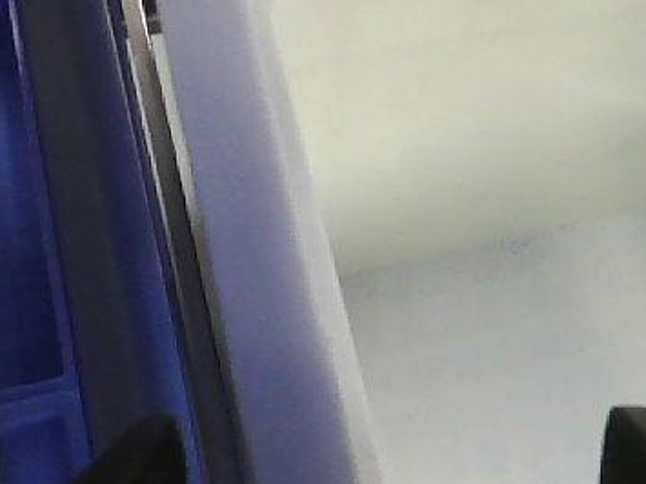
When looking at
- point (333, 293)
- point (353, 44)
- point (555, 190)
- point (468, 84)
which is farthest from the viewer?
point (555, 190)

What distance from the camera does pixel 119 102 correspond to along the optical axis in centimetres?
36.5

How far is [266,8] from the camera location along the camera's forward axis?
16.4 cm

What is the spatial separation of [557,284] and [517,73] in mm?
156

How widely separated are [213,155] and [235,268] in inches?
0.70

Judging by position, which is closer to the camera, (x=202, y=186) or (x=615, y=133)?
(x=202, y=186)

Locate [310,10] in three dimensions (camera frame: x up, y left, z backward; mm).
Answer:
(45, 2, -174)

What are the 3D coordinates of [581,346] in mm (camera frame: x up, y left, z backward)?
(-41, -101, -346)

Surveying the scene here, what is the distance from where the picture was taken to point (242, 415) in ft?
0.427

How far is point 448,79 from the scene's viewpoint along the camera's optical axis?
0.210m

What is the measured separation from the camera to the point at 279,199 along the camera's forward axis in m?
0.137

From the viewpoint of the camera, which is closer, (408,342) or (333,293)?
(333,293)

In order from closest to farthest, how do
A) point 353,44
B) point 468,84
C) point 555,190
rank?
1. point 353,44
2. point 468,84
3. point 555,190

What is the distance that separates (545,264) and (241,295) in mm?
245

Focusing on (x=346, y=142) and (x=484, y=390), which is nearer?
(x=346, y=142)

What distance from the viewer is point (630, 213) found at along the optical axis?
0.356 meters

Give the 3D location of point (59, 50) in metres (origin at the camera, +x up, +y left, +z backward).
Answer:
(0.075, 0.103, -0.366)

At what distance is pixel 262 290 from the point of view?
13.4cm

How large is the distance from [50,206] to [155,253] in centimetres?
4.0

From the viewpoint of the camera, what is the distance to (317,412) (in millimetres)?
129

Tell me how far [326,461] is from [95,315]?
0.203 metres

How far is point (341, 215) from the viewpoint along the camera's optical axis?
29.2cm

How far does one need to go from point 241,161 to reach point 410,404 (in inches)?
8.55
